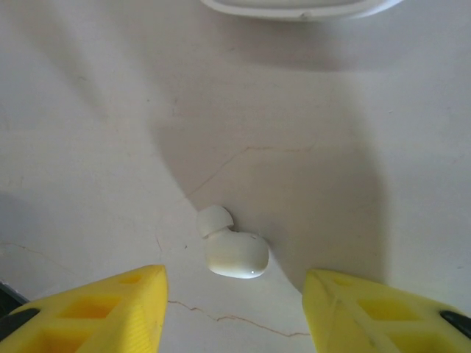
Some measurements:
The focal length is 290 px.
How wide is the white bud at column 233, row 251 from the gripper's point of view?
1.6 centimeters
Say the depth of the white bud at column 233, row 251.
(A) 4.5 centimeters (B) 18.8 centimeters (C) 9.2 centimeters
(C) 9.2 centimeters
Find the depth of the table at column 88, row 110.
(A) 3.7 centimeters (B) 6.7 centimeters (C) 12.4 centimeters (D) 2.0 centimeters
(C) 12.4 centimeters
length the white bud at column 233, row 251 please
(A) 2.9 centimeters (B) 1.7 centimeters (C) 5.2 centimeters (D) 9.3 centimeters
(A) 2.9 centimeters
